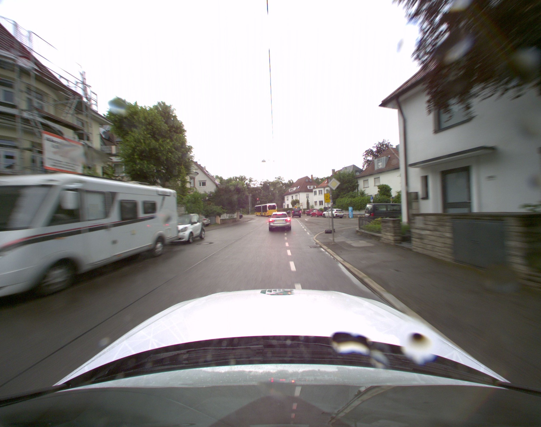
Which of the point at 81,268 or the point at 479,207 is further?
the point at 479,207

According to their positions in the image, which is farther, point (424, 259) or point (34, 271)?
point (424, 259)

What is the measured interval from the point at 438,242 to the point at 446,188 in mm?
3838

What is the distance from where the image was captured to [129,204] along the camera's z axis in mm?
6169

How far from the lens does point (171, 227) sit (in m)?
8.58

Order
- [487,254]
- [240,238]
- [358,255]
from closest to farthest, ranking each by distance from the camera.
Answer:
1. [487,254]
2. [358,255]
3. [240,238]

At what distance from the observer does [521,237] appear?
12.1 feet

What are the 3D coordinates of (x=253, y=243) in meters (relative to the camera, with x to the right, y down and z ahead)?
(-1.07, 1.55, 10.38)

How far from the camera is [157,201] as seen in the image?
760 centimetres

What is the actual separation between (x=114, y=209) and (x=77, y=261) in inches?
62.2

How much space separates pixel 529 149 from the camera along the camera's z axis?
5851 millimetres

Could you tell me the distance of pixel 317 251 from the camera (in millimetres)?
8121

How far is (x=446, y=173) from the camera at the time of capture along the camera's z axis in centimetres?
808

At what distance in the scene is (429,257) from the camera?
5.82 metres

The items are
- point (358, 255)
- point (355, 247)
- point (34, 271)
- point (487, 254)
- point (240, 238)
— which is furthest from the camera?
point (240, 238)

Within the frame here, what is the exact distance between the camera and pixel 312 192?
69823 mm

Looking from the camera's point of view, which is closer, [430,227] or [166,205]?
[430,227]

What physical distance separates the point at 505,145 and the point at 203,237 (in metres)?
13.9

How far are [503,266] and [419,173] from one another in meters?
5.94

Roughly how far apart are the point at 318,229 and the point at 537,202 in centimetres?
1135

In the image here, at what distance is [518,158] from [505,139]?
0.72 m

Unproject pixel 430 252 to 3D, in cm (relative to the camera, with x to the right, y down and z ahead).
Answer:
(457, 117, 593)

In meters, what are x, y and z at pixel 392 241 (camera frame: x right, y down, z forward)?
(4.62, 1.15, 7.89)
